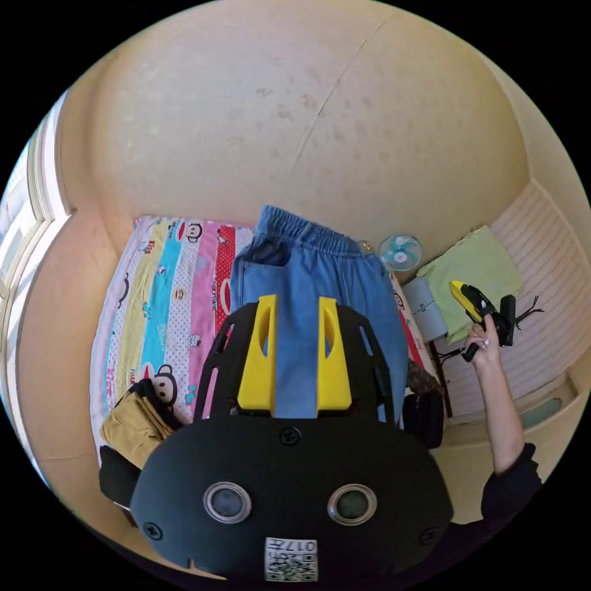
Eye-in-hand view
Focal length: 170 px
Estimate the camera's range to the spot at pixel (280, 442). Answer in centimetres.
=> 4.4
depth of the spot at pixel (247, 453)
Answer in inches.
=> 1.6
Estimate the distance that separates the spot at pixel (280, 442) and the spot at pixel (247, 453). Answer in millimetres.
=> 11
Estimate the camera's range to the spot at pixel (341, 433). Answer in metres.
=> 0.046
